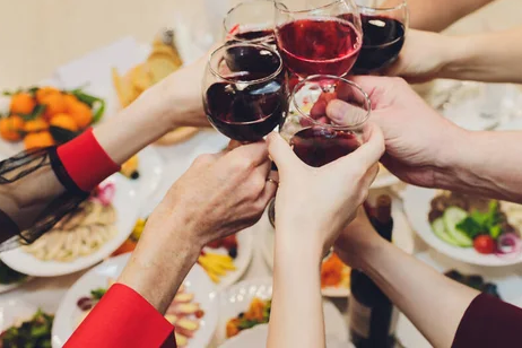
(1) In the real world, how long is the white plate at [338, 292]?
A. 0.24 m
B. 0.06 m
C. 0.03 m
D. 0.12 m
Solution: A
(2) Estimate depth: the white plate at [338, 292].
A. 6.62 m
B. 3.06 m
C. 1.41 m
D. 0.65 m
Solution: C
